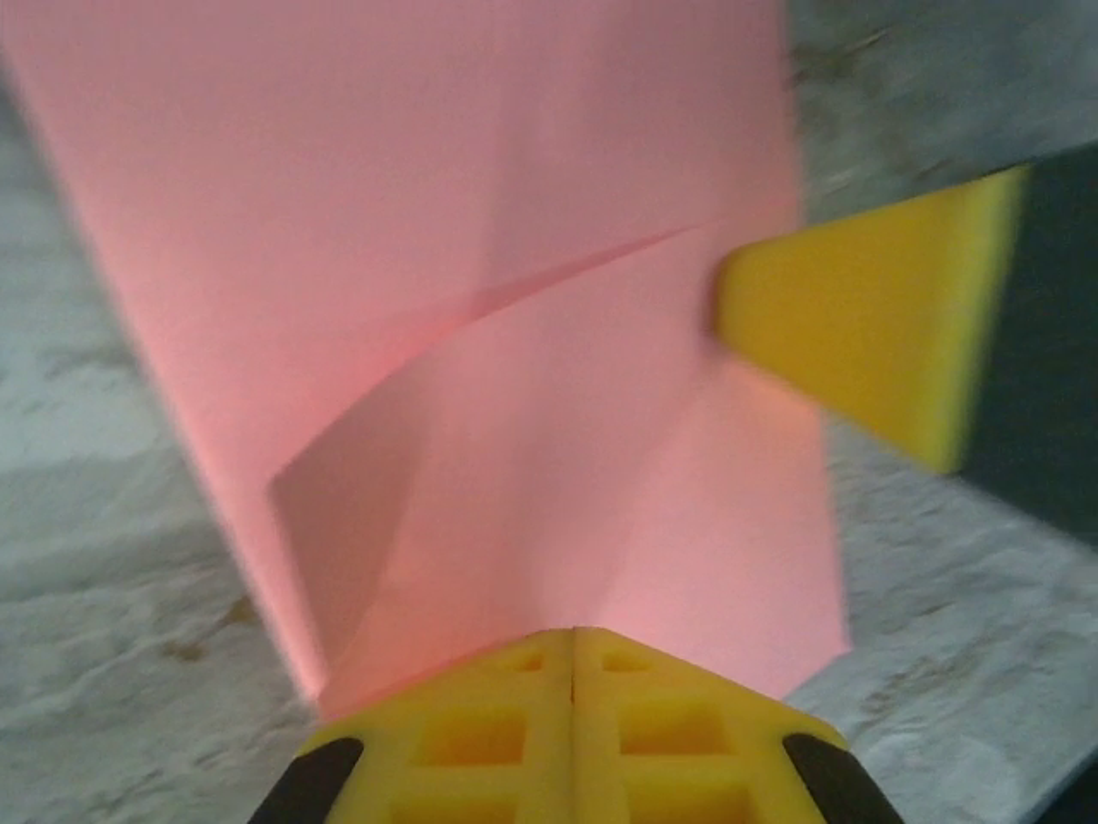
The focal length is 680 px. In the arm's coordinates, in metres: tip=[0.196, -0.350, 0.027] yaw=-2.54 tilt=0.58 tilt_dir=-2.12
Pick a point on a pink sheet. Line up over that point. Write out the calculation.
Pink sheet: pixel (311, 187)
Going straight down, the gripper lands at: (529, 629)
Offset right in the picture ≈ -0.027 m
Offset up in the picture ≈ 0.063 m
Picture right, in the arm's axes = (cos(yaw), sin(yaw)) = (cos(-2.54), sin(-2.54)) = (-0.824, -0.566)
Picture up, in the arm's axes = (-sin(yaw), cos(yaw)) = (0.566, -0.824)
Move = offset right × picture right + offset up × picture up = -0.027 × (-0.824, -0.566) + 0.063 × (0.566, -0.824) = (0.058, -0.037) m
Goal = tip + move = (0.196, -0.350) + (0.058, -0.037) = (0.254, -0.387) m
Length of the move = √(0.058² + (-0.037)²) = 0.069 m
Lined up to begin with (within 0.02 m)? 0.069 ≥ 0.02, so no
